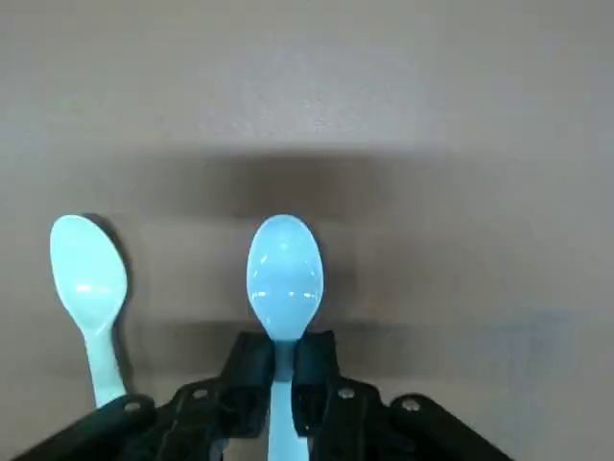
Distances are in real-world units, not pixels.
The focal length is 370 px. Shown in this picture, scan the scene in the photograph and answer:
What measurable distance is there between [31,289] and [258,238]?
0.11m

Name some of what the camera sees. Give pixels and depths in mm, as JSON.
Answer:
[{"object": "green spoon", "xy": [89, 282], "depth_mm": 166}, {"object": "blue spoon", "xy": [285, 277], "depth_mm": 148}]

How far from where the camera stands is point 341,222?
164 millimetres

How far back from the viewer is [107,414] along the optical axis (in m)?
0.09

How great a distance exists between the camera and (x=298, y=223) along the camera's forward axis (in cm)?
15.8

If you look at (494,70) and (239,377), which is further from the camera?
(494,70)

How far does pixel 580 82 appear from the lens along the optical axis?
150 mm

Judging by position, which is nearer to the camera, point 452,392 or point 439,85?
point 439,85

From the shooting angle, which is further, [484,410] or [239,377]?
[484,410]

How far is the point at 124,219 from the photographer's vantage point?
165 mm

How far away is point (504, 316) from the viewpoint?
6.79 inches

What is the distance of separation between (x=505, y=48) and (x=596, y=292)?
0.12 m

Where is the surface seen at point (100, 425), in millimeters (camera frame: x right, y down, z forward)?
(-49, 45, 87)

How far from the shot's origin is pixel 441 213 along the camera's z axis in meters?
0.16

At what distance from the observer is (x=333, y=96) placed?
153mm

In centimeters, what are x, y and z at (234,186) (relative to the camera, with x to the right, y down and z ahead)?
(-3.3, -2.1, 16.1)

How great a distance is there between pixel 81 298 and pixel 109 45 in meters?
0.11

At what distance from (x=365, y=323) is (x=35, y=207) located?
0.521ft
